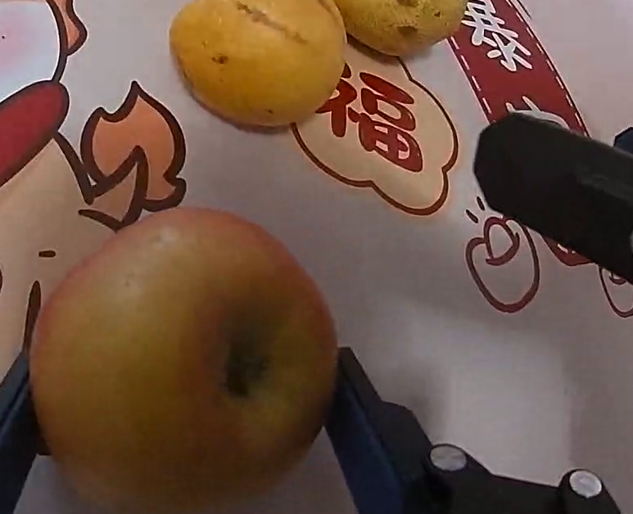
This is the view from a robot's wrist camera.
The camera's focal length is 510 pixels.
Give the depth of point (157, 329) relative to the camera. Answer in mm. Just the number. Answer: 75
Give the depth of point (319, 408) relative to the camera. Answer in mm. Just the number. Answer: 98
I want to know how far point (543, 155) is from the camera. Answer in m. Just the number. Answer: 0.079
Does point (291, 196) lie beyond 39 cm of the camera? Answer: no
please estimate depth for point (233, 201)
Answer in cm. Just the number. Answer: 15.7
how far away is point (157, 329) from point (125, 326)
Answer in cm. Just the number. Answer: 0.5
